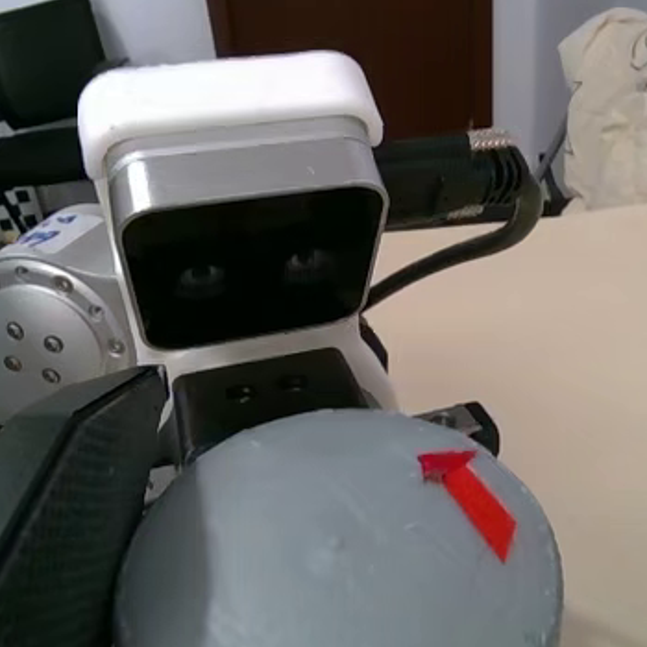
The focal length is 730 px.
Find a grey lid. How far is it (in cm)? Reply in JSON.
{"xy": [318, 618], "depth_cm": 7.1}
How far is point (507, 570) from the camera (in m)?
0.076
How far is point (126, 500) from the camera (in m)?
0.081
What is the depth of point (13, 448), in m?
0.069
